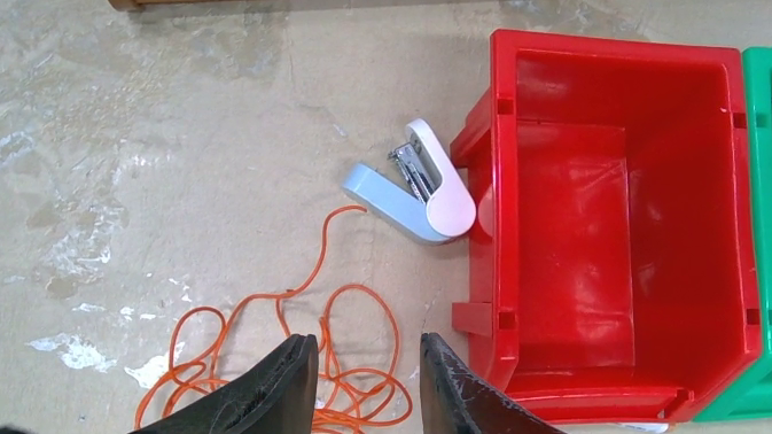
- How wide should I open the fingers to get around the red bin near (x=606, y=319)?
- I'd say 4.8 in.
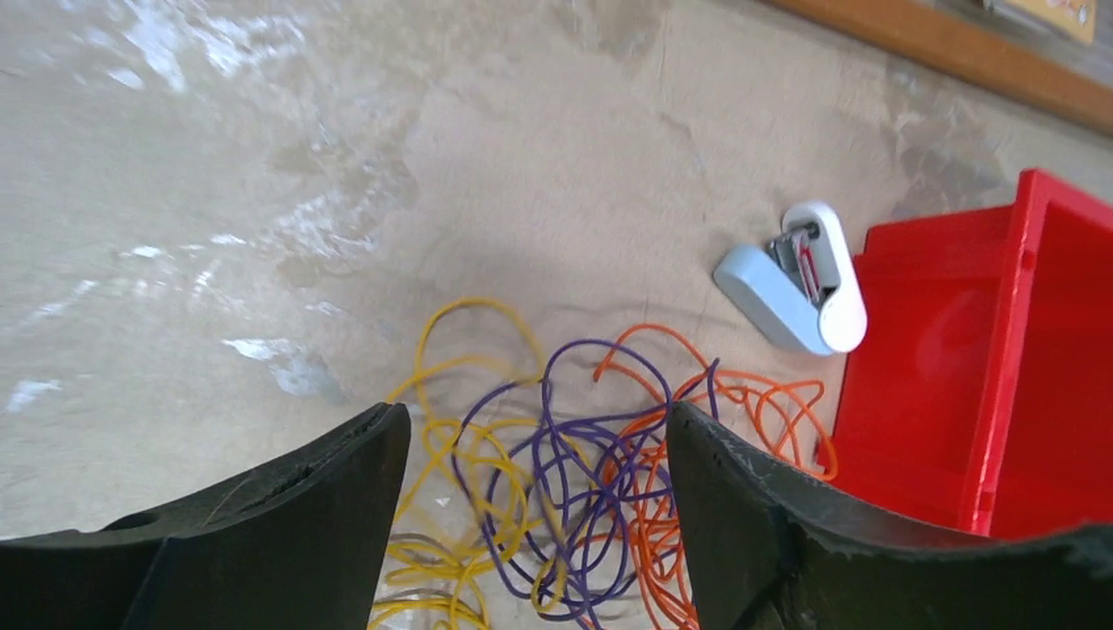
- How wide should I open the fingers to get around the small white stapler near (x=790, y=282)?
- I'd say 1.9 in.
